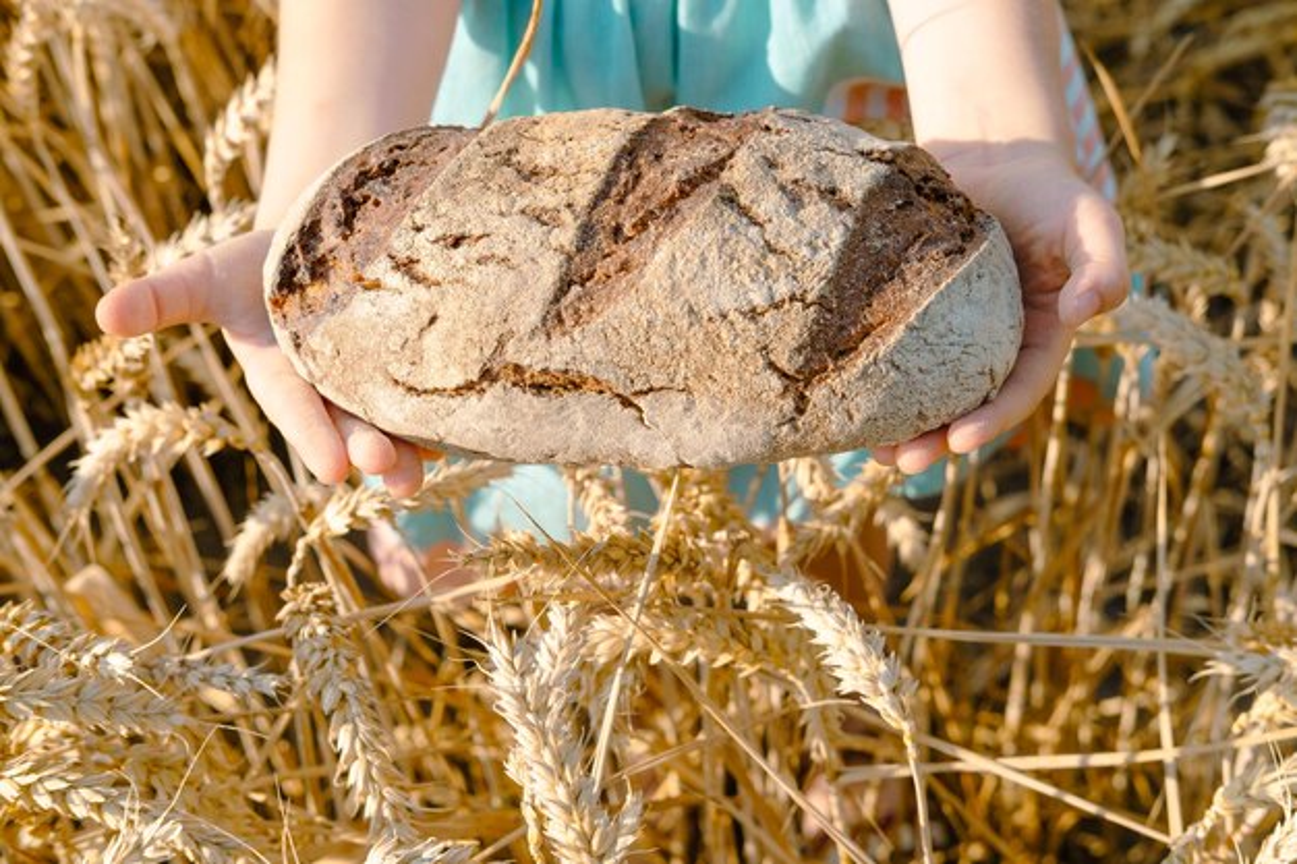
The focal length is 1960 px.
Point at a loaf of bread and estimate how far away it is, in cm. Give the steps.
Position in the image: (645, 289)
Edge pixels: (266, 282), (1018, 295)
Size in the image = √((1018 - 266)² + (295 - 282)²) = 752 px
Physical size ≈ 27.5 cm
Depth = focal length × physical size / size in the image = 1960 × 27.5 / 752 = 71.7 cm
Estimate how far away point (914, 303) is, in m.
0.712
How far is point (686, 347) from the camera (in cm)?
70.3
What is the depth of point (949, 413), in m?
0.726
